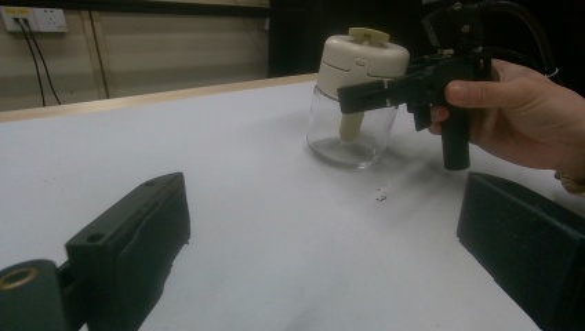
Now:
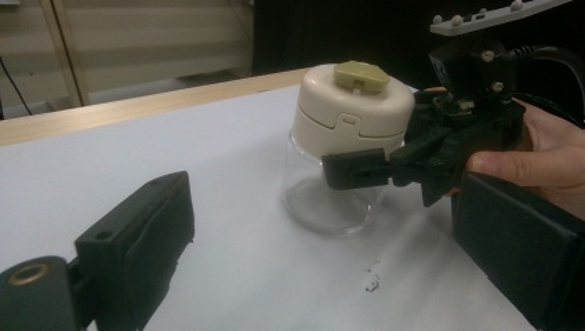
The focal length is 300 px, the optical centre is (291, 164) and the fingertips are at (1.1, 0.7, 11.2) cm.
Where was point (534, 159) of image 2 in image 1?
[495, 85]
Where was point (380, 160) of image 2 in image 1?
[380, 86]
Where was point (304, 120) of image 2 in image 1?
[326, 69]
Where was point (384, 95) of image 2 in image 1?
[386, 47]
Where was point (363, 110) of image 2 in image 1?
[370, 55]
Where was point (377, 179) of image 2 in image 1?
[378, 101]
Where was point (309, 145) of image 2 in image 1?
[330, 87]
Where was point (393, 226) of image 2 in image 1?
[399, 167]
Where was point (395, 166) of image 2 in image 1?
[391, 89]
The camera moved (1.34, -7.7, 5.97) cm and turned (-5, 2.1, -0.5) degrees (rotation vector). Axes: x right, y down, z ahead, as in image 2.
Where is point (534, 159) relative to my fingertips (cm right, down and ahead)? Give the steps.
Same point in image 1: (495, 85)
Lens distortion: small
With the camera's turn undone = (495, 85) rotated by (5, -2.1, 0.5) degrees = (485, 60)
Parallax in y = 60 - 159 = -99 px
Pixels from centre = 60 - 164 = -104 px
Depth = (focal length × move down - pixels from centre × move ahead) / parallax = (300 × (-7.7) - (-104) × 5.97) / (-99) = (-2310 - (-620.88)) / (-99) = -1689.12 / (-99) = 17.1 cm
Right of the camera ≈ 14.1 cm
Down from the camera ≈ -0.3 cm
From the fingertips = (right, down, depth) - fingertips = (14.1, -0.3, 17.1) - (1.1, 0.7, 11.2) = (13.0, -1.0, 5.9) cm
Between the fingers? no
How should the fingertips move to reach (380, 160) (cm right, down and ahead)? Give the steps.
Same point in image 1: (380, 86)
Lens distortion: small
With the camera's turn undone = (380, 86) rotated by (5, -2.1, 0.5) degrees = (371, 59)
Parallax in y = 59 - 160 = -101 px
Pixels from centre = 59 - 164 = -105 px
Depth = (focal length × move down - pixels from centre × move ahead) / parallax = (300 × (-7.7) - (-105) × 5.97) / (-101) = (-2310 - (-626.85)) / (-101) = -1683.15 / (-101) = 16.7 cm
Right of the camera = (x - centre x) × depth / focal length = (380 - 291) × 16.7 / 300 = 5.0 cm
Down from the camera = (y - centre y) × depth / focal length = (160 - 164) × 16.7 / 300 = -0.2 cm
From the fingertips = (right, down, depth) - fingertips = (5.0, -0.2, 16.7) - (1.1, 0.7, 11.2) = (3.9, -0.9, 5.5) cm
Between the fingers? no
